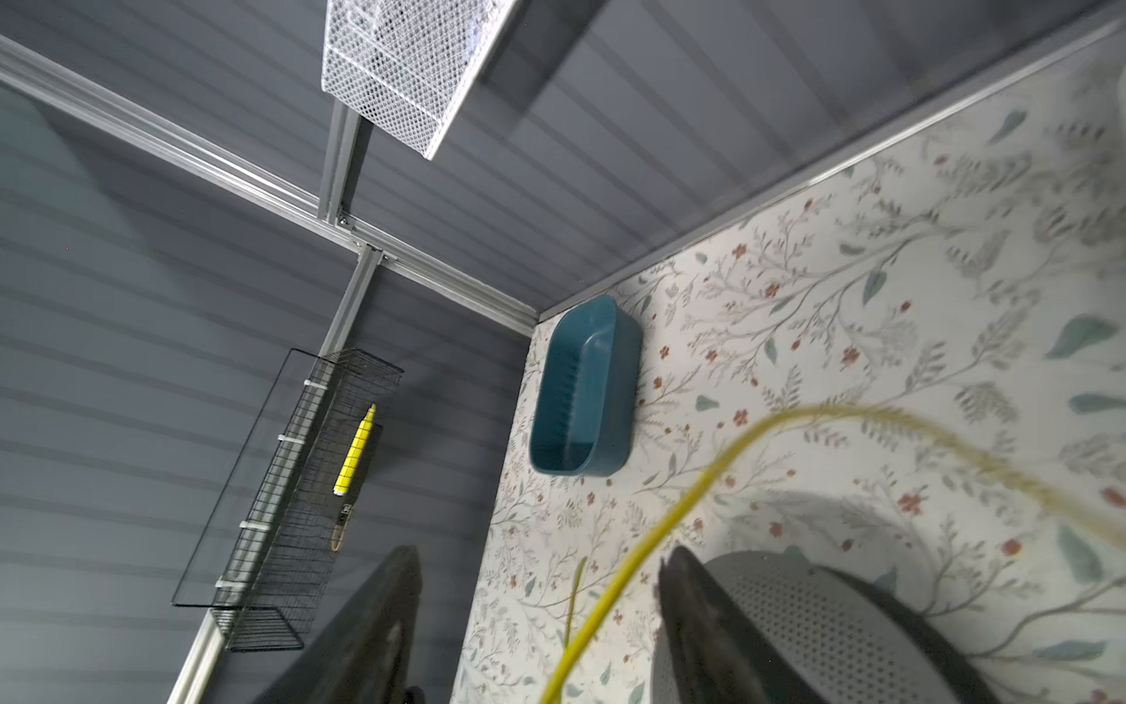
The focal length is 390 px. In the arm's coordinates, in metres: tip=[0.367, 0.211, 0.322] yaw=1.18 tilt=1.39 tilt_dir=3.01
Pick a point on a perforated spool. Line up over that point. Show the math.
Perforated spool: pixel (834, 636)
Going straight down, the gripper lands at: (988, 675)
Offset right in the image ≈ -0.043 m
Offset up in the image ≈ 0.016 m
Image right, in the arm's axes = (cos(yaw), sin(yaw)) = (cos(1.18), sin(1.18)) = (0.381, 0.925)
Image up, in the arm's axes = (-sin(yaw), cos(yaw)) = (-0.925, 0.381)
Move = offset right × image right + offset up × image up = -0.043 × (0.381, 0.925) + 0.016 × (-0.925, 0.381) = (-0.031, -0.034) m
New position = tip + move = (0.367, 0.211) + (-0.031, -0.034) = (0.336, 0.177) m
Length of the move = √((-0.031)² + (-0.034)²) = 0.046 m
Lined up to begin with (within 0.02 m)? 0.046 ≥ 0.02, so no
